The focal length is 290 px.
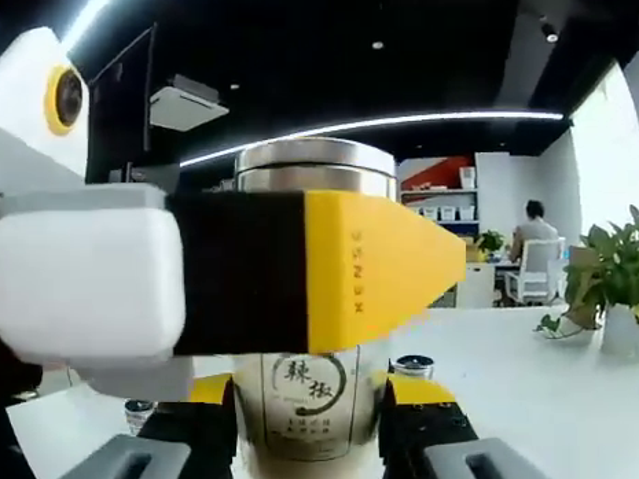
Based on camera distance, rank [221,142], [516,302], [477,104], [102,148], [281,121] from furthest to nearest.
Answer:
[221,142], [281,121], [477,104], [516,302], [102,148]

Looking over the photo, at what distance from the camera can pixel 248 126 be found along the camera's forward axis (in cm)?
410.4

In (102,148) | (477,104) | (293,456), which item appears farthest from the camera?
(477,104)

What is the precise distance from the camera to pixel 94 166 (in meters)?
0.645

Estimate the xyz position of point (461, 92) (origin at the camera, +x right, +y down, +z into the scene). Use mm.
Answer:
(1806, -1867, 3017)

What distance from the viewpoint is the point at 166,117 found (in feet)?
9.499

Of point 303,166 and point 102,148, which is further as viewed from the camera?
point 102,148

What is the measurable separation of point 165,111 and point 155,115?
170mm

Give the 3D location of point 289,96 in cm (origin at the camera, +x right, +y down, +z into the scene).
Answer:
(-36.8, -181.2, 333.9)

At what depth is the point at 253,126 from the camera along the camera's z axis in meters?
4.118

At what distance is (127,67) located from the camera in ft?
1.732

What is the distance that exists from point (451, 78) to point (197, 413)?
3.640 metres

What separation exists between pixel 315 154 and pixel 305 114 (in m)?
4.204

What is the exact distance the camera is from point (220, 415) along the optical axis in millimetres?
72

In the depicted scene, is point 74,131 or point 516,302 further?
point 516,302

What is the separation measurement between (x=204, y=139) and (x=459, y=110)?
3941 mm

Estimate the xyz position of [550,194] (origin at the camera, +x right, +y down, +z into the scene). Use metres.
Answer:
(3.868, -0.783, 3.666)

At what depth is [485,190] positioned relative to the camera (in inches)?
172.53

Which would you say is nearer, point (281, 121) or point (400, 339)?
point (400, 339)

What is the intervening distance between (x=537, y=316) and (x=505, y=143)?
15.524 ft

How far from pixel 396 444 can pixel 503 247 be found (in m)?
3.473

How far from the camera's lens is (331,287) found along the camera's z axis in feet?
0.145

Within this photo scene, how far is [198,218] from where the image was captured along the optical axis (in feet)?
0.135
